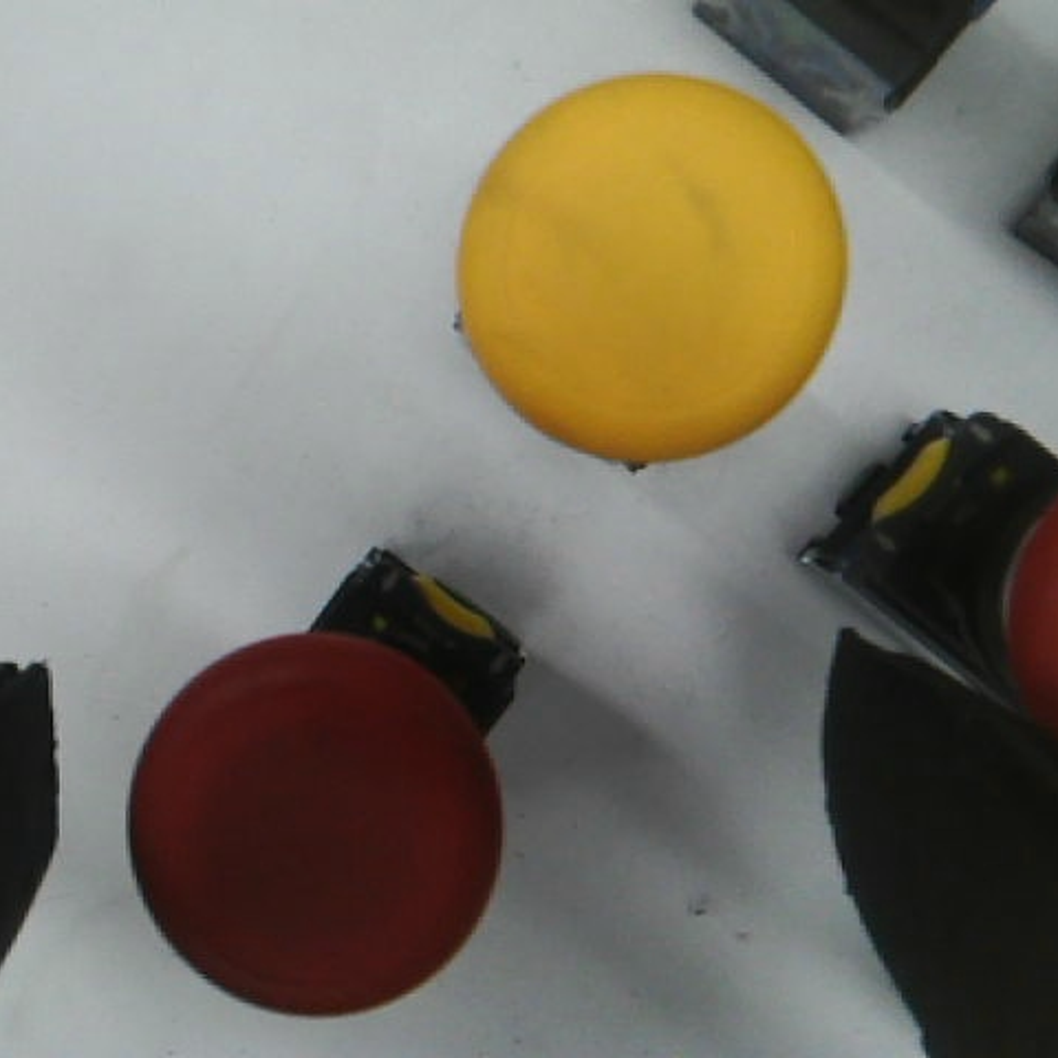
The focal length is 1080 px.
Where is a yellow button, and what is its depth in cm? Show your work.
Position in the image: (655, 265)
Edges: (564, 443), (739, 92)
Size in the image = √((739 - 564)² + (443 - 92)²) = 392 px
True size ≈ 3.8 cm
Depth = focal length × true size / size in the image = 1080 × 3.8 / 392 = 10.5 cm
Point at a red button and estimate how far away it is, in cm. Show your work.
Position in the image: (316, 823)
Edges: (316, 633), (316, 1015)
Size in the image = 1015 - 633 = 382 px
True size ≈ 3.8 cm
Depth = focal length × true size / size in the image = 1080 × 3.8 / 382 = 10.7 cm
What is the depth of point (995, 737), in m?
0.08
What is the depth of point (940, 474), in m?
0.14
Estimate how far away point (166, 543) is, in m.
0.19
